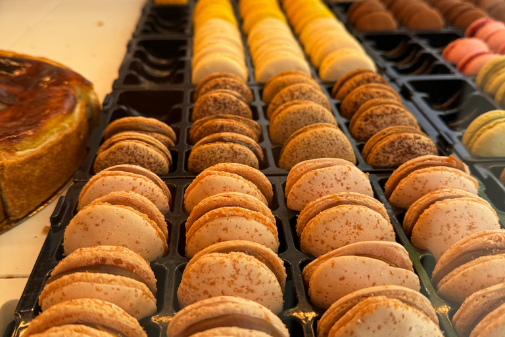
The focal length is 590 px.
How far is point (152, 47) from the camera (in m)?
0.562
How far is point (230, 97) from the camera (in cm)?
38.5
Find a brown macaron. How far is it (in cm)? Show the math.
Pixel: (315, 145)
Endpoints: (281, 151), (348, 140)
Size in the image = sqrt((348 - 281)^2 + (151 - 140)^2) = 68 px
Real size ≈ 4.0 cm
Depth = focal length * real size / size in the image = 590 * 4.0 / 68 = 34.7 cm
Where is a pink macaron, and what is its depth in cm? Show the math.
Pixel: (463, 49)
Endpoints: (442, 54), (485, 43)
Size in the image = sqrt((485 - 442)^2 + (54 - 43)^2) = 44 px
Real size ≈ 3.7 cm
Depth = focal length * real size / size in the image = 590 * 3.7 / 44 = 49.6 cm
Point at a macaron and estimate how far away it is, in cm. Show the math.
Pixel: (358, 271)
Endpoints: (304, 282), (409, 259)
Size in the image = sqrt((409 - 304)^2 + (282 - 259)^2) = 107 px
Real size ≈ 4.6 cm
Depth = focal length * real size / size in the image = 590 * 4.6 / 107 = 25.4 cm
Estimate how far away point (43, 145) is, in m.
0.331
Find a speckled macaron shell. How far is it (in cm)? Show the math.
Pixel: (116, 230)
Endpoints: (68, 224), (166, 239)
Size in the image = sqrt((166 - 68)^2 + (239 - 224)^2) = 99 px
Real size ≈ 4.6 cm
Depth = focal length * real size / size in the image = 590 * 4.6 / 99 = 27.4 cm
